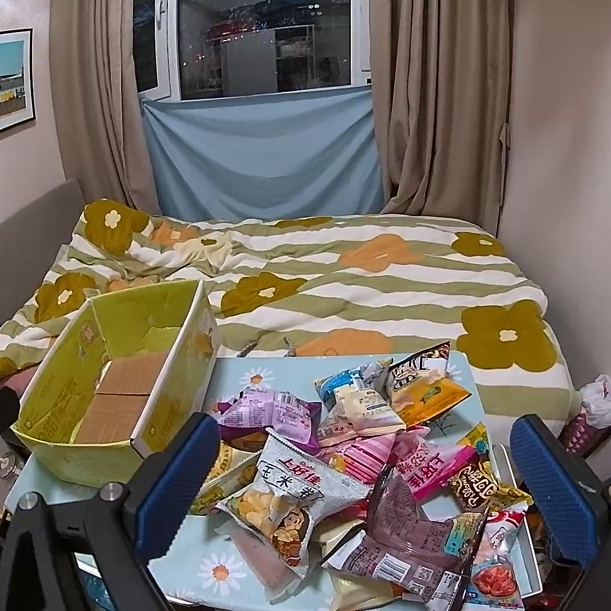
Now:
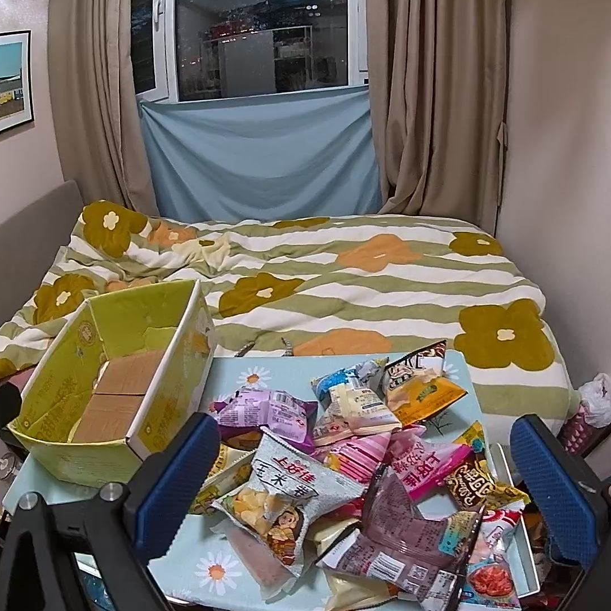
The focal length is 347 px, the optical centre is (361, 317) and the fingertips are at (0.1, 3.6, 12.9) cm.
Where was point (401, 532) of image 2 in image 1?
[406, 533]
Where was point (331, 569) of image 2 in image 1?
[336, 570]
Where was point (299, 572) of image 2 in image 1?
[304, 573]
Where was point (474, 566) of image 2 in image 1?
[478, 567]
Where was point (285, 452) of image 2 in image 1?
[290, 453]
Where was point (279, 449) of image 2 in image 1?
[284, 450]
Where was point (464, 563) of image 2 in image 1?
[468, 564]
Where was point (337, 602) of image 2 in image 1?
[341, 603]
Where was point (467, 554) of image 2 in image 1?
[472, 555]
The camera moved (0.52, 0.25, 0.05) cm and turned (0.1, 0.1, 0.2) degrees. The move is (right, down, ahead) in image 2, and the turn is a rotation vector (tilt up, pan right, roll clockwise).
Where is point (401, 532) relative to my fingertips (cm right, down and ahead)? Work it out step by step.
Match in image 1: (406, 533)
Lens distortion: too large to triangulate
Depth by eye ≈ 22.7 cm
Right of the camera ≈ 3.0 cm
Down from the camera ≈ 16.4 cm
Offset = (right, down, depth) − fingertips = (3.0, 16.4, 22.7) − (0.1, 3.6, 12.9) = (2.9, 12.8, 9.8) cm
Between the fingers? no
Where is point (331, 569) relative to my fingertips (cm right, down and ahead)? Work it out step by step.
Match in image 1: (336, 570)
Lens distortion: too large to triangulate
Depth by eye ≈ 23.7 cm
Right of the camera ≈ -2.6 cm
Down from the camera ≈ 21.4 cm
Offset = (right, down, depth) − fingertips = (-2.6, 21.4, 23.7) − (0.1, 3.6, 12.9) = (-2.7, 17.8, 10.8) cm
Between the fingers? no
